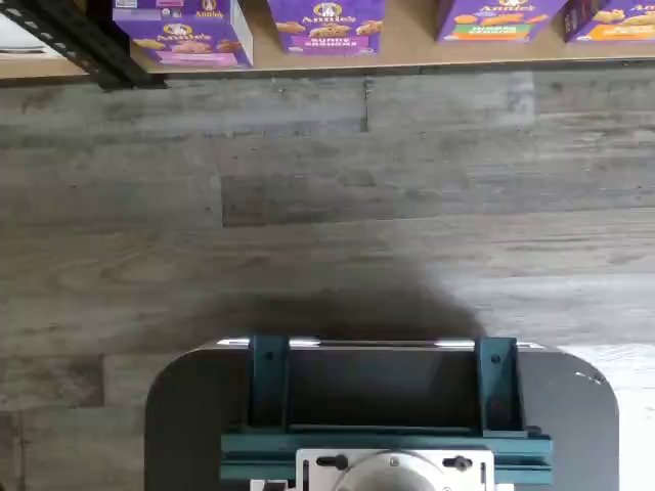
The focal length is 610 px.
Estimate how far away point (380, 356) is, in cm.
65.8
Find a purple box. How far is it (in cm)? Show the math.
Position in the image: (178, 31)
Opposite edges: (126, 33), (250, 33)
Size in the image = 250 - 126 = 124 px
True size ≈ 16.6 cm
Distance from the camera = focal length * true size / size in the image = 610 * 16.6 / 124 = 81.7 cm
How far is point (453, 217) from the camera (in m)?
0.98
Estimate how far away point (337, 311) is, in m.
0.99
